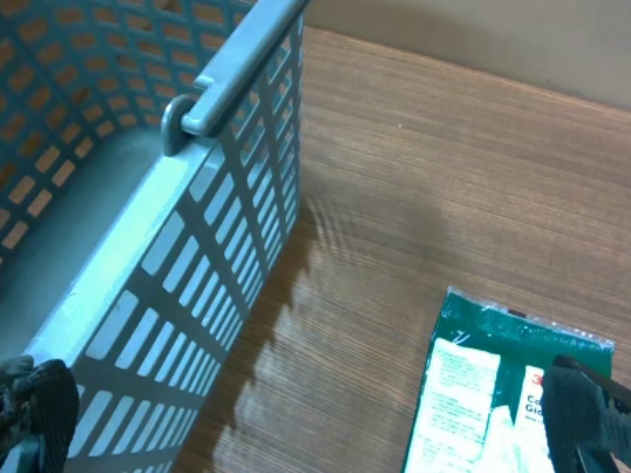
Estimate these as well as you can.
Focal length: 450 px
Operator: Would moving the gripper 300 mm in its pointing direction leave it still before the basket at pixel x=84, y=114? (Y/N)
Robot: Y.
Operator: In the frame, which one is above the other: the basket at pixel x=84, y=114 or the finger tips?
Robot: The basket at pixel x=84, y=114.
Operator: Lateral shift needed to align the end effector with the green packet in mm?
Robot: 148 right
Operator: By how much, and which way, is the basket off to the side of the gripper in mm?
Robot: 227 left
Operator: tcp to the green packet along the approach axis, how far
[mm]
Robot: 210
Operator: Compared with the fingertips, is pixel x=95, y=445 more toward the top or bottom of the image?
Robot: Bottom.
